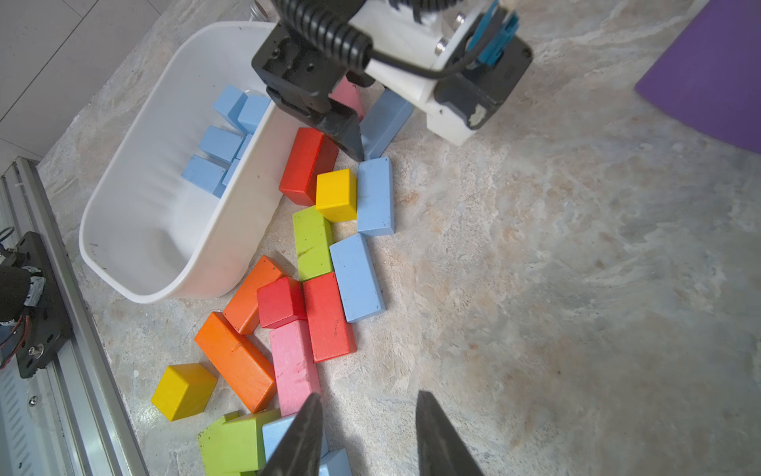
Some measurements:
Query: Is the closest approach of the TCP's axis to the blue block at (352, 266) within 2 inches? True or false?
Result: true
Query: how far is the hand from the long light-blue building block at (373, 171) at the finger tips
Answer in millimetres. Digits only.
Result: 178
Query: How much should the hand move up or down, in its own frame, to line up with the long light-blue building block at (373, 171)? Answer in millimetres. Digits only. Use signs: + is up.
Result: 43
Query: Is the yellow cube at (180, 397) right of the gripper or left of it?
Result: left
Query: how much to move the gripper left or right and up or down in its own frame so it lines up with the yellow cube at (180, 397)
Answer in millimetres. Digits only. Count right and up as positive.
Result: (-151, -103)
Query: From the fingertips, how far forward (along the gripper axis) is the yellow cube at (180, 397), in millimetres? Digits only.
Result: 78
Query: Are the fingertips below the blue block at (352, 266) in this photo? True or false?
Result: true
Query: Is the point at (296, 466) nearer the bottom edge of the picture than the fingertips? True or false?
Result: true
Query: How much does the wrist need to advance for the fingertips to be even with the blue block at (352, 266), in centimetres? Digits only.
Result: 12.3
